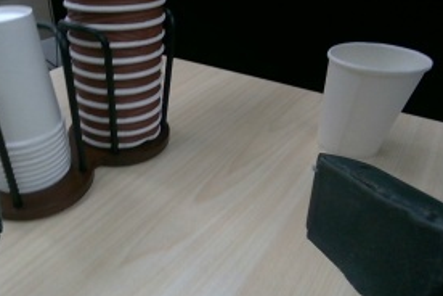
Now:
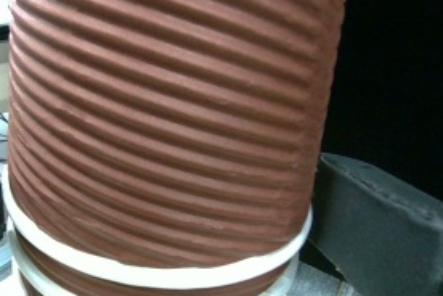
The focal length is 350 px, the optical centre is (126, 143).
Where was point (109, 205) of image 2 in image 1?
out of view
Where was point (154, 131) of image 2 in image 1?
out of view
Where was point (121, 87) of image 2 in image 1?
out of view
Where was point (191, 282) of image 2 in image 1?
out of view
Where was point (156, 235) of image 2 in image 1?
out of view
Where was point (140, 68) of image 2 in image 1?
out of view
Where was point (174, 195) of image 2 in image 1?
out of view
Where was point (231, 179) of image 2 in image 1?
out of view
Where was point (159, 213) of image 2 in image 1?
out of view
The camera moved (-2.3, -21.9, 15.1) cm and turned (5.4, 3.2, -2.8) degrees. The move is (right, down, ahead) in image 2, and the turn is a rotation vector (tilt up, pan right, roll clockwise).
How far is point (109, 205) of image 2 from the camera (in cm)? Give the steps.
Same point in image 1: out of view, so can't triangulate
Depth ~ 5.8 cm
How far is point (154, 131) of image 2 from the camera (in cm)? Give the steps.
Same point in image 1: out of view, so can't triangulate
Depth ~ 5.4 cm
